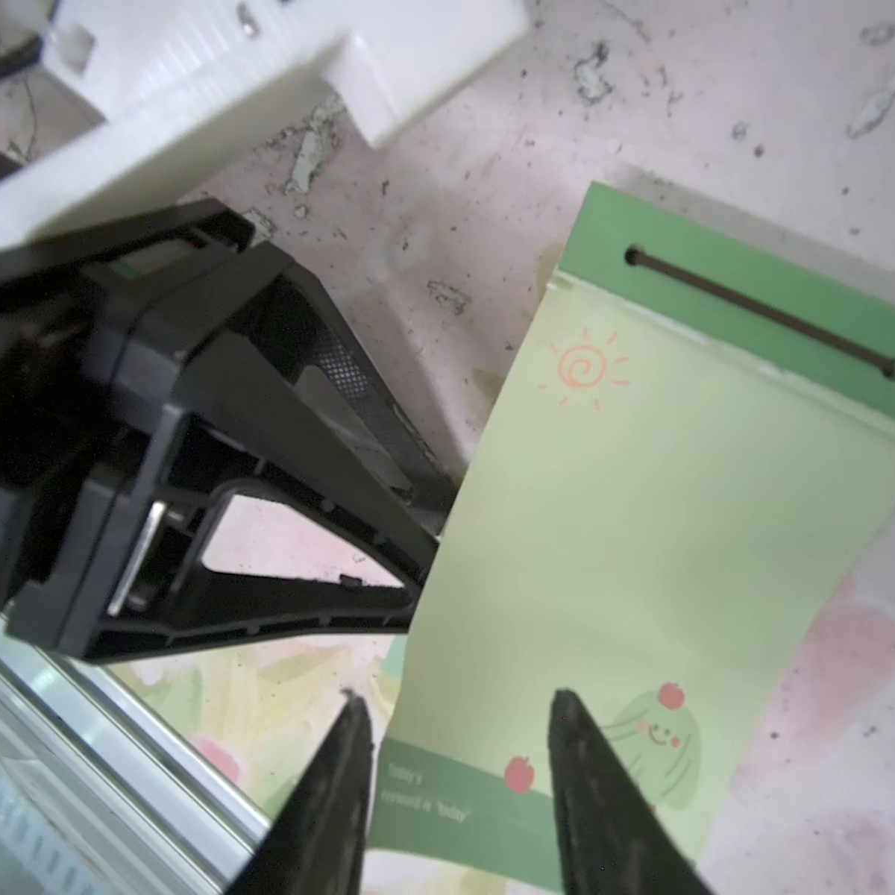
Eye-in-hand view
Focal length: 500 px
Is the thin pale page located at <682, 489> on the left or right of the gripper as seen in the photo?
Right.

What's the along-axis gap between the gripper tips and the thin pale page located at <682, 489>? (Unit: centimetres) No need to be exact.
4 cm.

